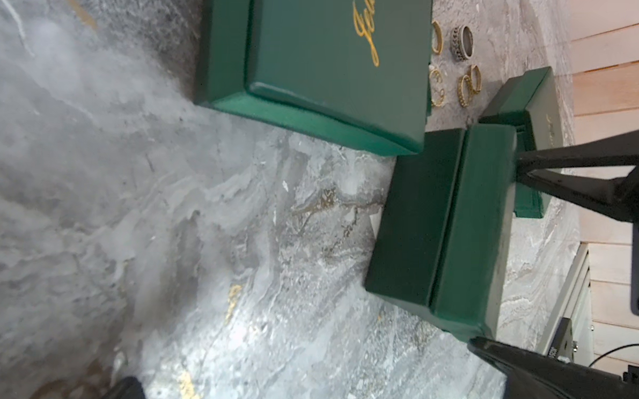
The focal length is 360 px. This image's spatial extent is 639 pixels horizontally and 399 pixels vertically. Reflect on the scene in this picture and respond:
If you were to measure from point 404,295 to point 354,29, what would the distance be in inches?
4.06

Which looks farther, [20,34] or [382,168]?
[382,168]

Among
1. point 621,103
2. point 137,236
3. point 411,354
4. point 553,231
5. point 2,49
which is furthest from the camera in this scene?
point 621,103

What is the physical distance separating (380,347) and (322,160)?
9.3 centimetres

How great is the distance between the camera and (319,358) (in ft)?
0.488

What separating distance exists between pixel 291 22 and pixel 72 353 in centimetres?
9.1

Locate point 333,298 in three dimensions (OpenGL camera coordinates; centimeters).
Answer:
(0.6, -3.9, -15.4)

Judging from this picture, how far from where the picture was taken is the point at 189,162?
10.7 centimetres

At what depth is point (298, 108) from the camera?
0.305 feet

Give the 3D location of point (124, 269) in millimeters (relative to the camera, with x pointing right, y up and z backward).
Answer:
(-51, -17, -96)

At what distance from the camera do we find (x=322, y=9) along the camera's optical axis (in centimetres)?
9.6

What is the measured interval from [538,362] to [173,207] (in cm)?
16.4

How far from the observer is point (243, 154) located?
0.395ft

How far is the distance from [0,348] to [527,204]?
29.1 centimetres

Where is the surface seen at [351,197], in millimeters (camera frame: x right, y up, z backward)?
(14, 1, -161)

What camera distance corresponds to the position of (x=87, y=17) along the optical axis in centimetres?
8.8

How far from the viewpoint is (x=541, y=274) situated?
1.336ft

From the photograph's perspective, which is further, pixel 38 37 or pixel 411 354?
pixel 411 354

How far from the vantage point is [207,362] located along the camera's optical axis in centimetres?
11.3

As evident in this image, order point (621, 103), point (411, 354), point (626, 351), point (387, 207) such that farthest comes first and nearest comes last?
point (626, 351)
point (621, 103)
point (411, 354)
point (387, 207)

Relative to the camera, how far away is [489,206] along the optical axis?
0.508ft

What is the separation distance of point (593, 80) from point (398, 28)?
0.615m

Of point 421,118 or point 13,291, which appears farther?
point 421,118
